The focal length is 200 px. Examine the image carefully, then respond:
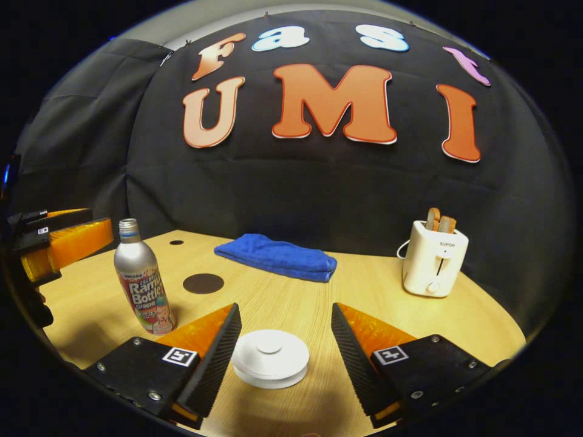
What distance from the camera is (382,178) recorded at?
0.515 meters

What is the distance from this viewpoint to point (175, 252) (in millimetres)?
557

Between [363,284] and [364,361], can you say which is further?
[363,284]

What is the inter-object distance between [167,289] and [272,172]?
0.493 metres

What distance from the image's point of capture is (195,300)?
12.81 inches

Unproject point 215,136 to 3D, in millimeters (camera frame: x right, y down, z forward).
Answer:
(-277, -347, 619)

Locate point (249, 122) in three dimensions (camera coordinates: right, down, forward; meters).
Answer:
(-0.136, -0.367, 0.572)

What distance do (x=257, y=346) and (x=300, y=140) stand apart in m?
0.583

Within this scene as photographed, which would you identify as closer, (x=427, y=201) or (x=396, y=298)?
(x=396, y=298)

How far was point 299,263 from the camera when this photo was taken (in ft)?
1.586

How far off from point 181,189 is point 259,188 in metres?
0.375

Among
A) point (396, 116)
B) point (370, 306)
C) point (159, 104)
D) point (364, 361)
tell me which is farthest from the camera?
point (159, 104)

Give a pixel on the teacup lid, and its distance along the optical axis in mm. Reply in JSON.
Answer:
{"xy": [270, 359], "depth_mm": 147}

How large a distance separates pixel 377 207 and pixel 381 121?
0.298 meters

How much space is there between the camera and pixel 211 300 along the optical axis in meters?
0.332

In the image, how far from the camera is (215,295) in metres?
0.351

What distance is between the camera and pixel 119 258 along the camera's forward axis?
16.4 centimetres

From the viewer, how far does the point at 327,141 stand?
532 millimetres
